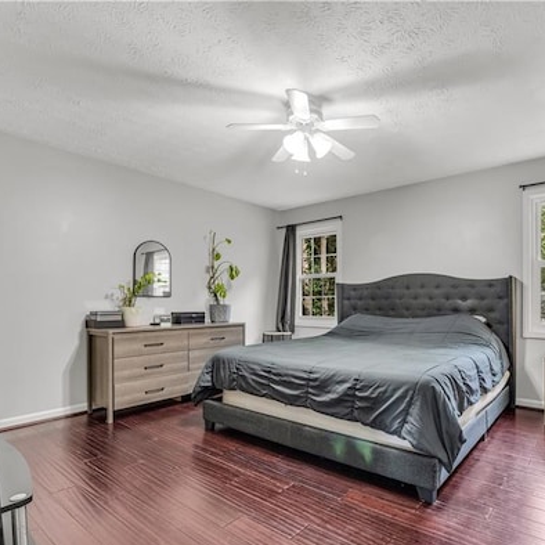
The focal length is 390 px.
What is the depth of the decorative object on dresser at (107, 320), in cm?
382.4
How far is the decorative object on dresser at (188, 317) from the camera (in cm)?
440.2
